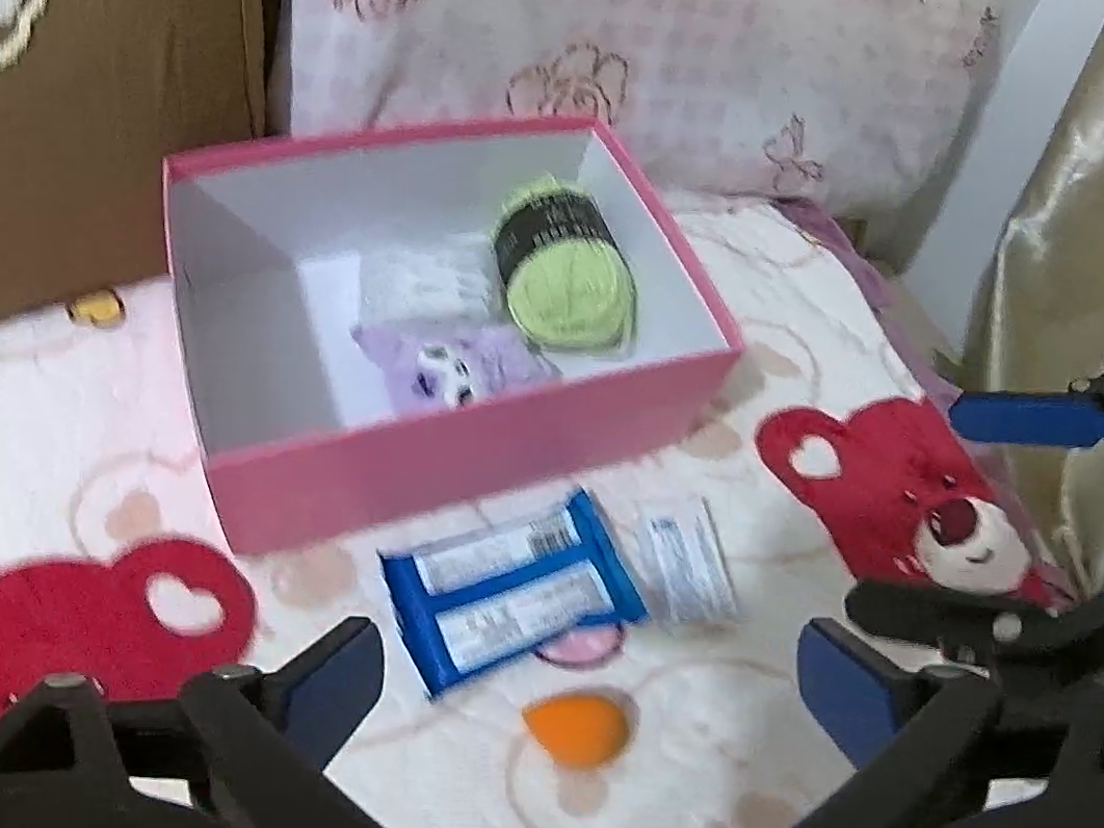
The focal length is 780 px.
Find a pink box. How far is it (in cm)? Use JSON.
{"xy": [306, 451], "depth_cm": 32.2}
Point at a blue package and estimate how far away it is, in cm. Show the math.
Position in the image: (484, 597)
Edge pixels: (399, 628), (616, 549)
Span in pixels = sqrt((616 - 399)^2 + (628 - 549)^2) = 231 px
True span ≈ 13.1 cm
Distance from the camera = focal length * true span / span in pixels = 780 * 13.1 / 231 = 44.2 cm
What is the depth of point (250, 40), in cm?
39.0
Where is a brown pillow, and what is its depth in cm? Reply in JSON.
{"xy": [0, 10], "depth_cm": 27.5}
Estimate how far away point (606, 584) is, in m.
0.434
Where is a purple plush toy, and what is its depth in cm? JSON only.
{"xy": [432, 367], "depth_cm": 44.4}
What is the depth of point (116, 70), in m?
0.336
